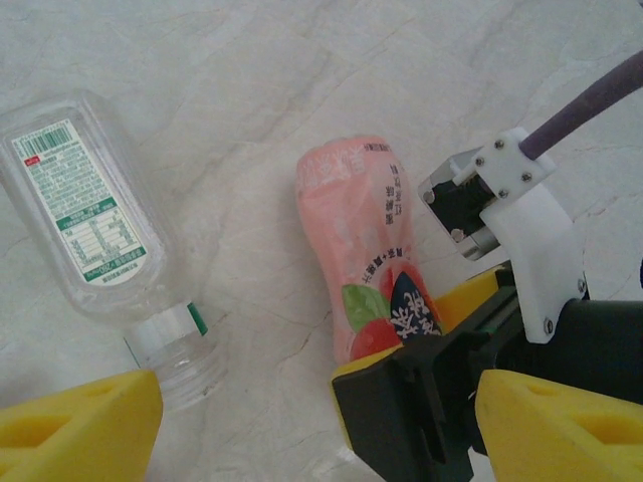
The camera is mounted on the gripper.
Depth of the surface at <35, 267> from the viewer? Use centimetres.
roughly 22.5 cm
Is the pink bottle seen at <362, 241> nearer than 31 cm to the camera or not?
yes
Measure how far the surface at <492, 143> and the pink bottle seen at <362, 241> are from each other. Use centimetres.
roughly 9.2 cm
